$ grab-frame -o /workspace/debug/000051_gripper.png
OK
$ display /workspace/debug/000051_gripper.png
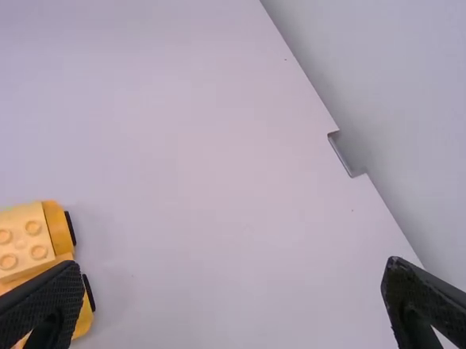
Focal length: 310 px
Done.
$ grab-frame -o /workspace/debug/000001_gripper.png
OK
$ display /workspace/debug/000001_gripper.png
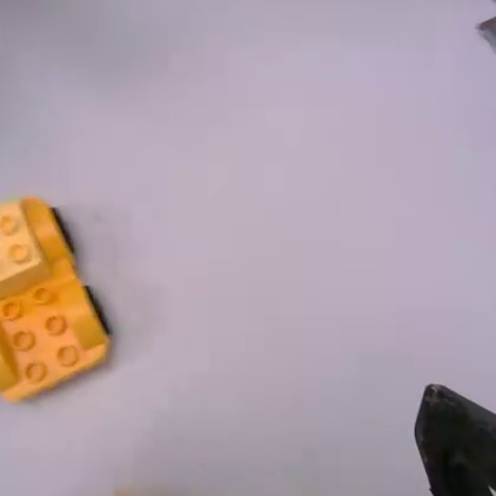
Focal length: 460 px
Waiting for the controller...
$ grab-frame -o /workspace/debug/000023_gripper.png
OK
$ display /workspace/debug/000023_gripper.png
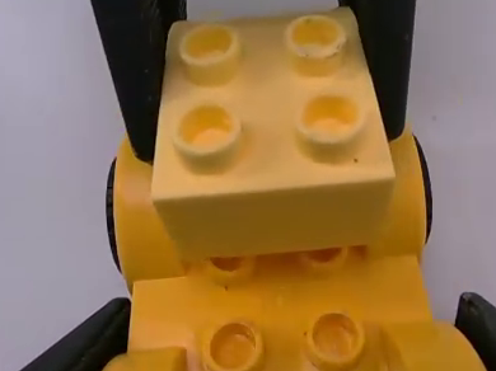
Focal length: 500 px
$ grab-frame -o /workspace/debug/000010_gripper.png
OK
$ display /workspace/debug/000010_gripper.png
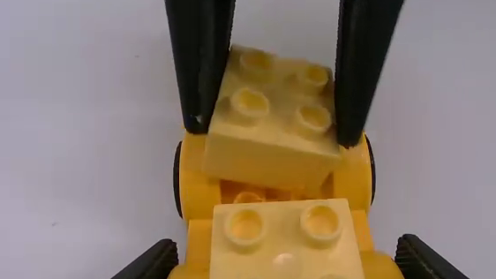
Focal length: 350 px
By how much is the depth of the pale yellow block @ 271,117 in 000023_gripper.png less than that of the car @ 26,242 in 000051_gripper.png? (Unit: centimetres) 11.6 centimetres
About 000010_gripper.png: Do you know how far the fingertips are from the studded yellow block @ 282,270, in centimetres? Approx. 2.7 centimetres
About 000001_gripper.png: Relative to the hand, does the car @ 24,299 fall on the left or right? Left
